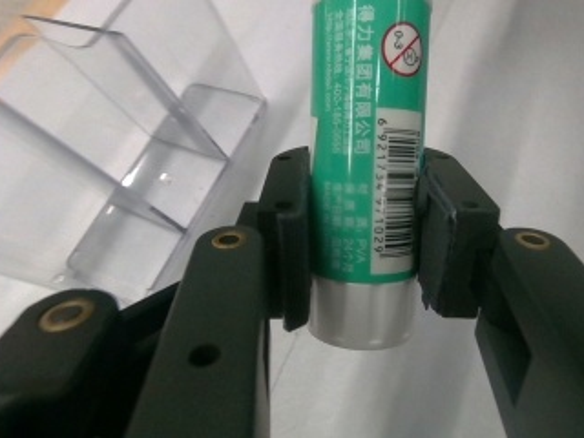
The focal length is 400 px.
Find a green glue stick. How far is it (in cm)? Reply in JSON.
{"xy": [371, 31], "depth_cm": 8.3}
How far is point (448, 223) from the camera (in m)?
0.080
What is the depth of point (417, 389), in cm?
13.7
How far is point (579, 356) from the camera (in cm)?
5.1
